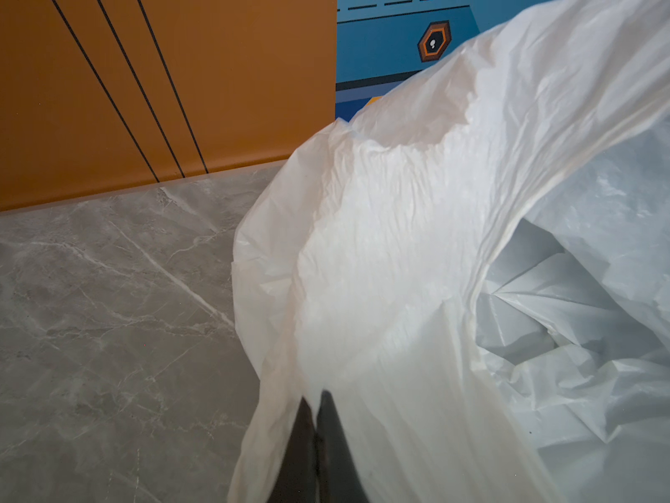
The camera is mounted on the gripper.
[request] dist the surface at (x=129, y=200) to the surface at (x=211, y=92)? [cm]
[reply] 17.3 cm.
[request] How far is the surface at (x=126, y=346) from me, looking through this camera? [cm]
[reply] 25.9 cm.
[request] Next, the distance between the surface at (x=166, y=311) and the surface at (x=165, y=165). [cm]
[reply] 22.5 cm.
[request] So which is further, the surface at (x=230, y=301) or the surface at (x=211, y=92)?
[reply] The surface at (x=211, y=92).
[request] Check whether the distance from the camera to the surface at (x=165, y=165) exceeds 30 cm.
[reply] Yes.
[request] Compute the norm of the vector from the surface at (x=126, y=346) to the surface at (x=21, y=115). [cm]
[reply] 28.7 cm.
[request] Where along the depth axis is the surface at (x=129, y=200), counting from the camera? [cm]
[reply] 36.2 cm.
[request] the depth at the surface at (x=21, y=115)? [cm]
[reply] 30.1 cm.
